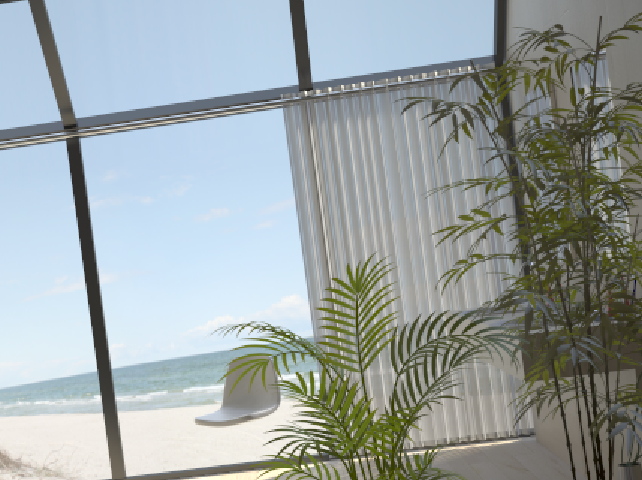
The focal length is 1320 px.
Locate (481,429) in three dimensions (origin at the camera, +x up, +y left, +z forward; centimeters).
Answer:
(-106, -88, 752)

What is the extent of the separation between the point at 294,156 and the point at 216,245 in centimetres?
1043

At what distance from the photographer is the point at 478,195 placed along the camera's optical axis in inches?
299

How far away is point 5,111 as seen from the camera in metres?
17.5

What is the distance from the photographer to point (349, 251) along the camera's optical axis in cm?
751

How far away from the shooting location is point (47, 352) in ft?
57.4

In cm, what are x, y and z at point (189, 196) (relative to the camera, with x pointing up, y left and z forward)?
(59, 178, 1790)

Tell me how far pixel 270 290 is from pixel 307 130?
34.4ft

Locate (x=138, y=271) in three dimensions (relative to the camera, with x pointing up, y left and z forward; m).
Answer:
(-0.42, 2.47, 17.79)

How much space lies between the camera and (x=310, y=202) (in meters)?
7.58

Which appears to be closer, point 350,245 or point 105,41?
point 350,245

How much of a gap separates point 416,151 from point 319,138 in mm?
545

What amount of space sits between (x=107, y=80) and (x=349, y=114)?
35.4 ft

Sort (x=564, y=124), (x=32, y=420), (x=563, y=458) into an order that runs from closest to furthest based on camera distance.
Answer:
1. (x=564, y=124)
2. (x=563, y=458)
3. (x=32, y=420)

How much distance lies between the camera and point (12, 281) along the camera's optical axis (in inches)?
685

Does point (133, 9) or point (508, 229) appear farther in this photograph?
point (133, 9)

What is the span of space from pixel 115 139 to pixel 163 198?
1.02 metres

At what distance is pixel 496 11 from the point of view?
746 centimetres

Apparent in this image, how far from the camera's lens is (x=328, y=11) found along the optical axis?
58.6 ft

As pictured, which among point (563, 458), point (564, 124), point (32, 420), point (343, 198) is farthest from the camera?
point (32, 420)

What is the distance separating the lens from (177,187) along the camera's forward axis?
17897 mm

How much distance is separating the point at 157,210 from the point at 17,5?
3349mm
